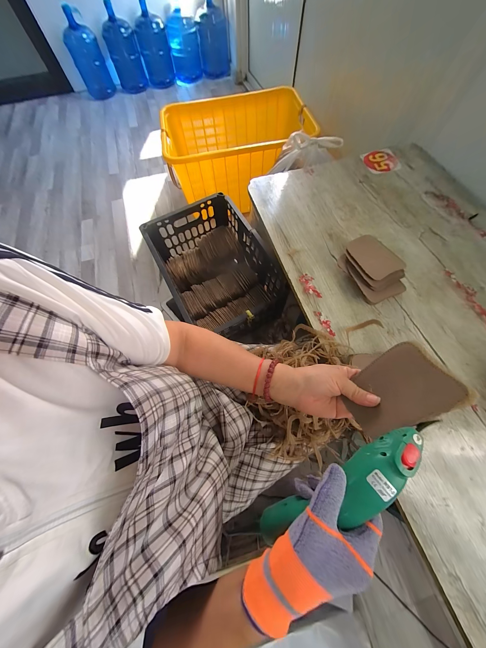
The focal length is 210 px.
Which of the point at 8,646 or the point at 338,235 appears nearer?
the point at 8,646

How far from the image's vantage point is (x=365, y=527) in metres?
0.209

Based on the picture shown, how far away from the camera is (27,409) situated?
0.437 ft

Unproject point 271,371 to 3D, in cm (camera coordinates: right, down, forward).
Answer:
(4.1, 6.8, 31.0)

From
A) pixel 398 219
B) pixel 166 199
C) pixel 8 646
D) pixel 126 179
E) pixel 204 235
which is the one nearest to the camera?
pixel 8 646

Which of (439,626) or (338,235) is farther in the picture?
(439,626)

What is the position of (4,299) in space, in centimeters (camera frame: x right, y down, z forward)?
(-15.2, -1.6, 13.6)

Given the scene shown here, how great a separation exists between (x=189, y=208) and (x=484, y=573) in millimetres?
1058

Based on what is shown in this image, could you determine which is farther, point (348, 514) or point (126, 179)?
point (126, 179)

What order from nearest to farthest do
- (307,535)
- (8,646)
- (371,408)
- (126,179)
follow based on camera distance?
(8,646), (307,535), (371,408), (126,179)

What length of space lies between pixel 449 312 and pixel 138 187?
1981 mm

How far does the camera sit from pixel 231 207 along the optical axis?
0.771 m

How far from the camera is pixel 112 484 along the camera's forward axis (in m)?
0.175

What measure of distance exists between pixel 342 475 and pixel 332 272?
1.427ft

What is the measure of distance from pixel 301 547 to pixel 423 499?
0.978 ft

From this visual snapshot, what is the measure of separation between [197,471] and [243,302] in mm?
611

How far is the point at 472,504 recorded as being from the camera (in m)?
0.349

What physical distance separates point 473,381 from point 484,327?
0.132 m

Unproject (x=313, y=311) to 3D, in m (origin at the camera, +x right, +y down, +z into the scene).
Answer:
(0.160, -0.027, 0.486)

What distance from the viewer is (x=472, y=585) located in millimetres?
311

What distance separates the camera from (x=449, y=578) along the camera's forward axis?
1.031ft

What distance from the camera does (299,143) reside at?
32.26 inches

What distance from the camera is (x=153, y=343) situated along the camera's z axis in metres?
0.258
